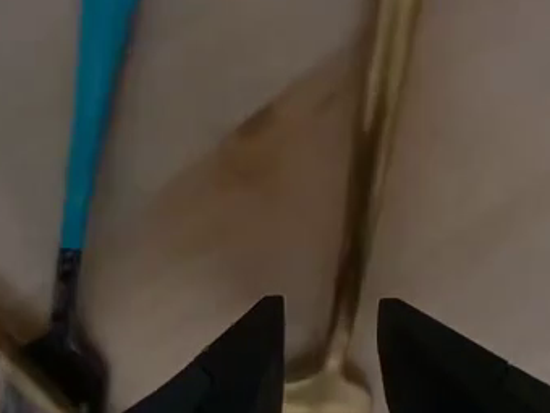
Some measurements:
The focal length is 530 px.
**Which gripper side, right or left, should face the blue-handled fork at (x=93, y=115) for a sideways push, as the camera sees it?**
left

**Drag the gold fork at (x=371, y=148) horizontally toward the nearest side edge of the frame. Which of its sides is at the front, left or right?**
right

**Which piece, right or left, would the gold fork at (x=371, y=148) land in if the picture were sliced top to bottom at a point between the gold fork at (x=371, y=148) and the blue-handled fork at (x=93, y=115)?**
right

